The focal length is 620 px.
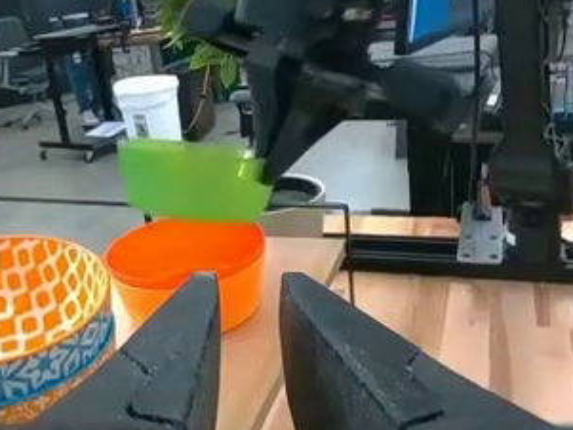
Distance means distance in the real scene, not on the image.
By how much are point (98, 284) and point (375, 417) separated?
259 millimetres

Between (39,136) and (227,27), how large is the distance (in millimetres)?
5179

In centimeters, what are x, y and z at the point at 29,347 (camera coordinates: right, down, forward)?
(-13.8, 7.1, 31.8)

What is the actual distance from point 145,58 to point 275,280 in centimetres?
483.9

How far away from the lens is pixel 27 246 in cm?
32.8

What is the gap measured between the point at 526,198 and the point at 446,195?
439 millimetres

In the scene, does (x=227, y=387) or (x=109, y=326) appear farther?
(x=227, y=387)

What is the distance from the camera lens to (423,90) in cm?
34.7

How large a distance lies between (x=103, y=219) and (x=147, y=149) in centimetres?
305.0

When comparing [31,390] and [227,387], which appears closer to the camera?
[31,390]

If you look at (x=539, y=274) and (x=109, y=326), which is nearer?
(x=109, y=326)

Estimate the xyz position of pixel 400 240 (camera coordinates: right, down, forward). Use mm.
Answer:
(148, 33, 855)

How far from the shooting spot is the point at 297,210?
0.66m

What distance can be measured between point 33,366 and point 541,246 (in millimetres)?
644

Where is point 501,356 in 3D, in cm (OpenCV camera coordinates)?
(20.2, 13.5, 63.2)

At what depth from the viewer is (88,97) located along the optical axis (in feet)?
16.12

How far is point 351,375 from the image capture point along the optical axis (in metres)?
0.07

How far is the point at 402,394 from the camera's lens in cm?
6.7

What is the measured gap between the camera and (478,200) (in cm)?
88.9

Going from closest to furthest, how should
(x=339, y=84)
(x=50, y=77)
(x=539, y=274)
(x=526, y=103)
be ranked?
(x=339, y=84) → (x=526, y=103) → (x=539, y=274) → (x=50, y=77)

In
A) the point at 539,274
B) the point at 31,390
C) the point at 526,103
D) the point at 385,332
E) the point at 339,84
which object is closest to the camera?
the point at 385,332

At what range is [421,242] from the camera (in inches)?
33.12

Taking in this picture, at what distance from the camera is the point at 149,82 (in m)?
3.61
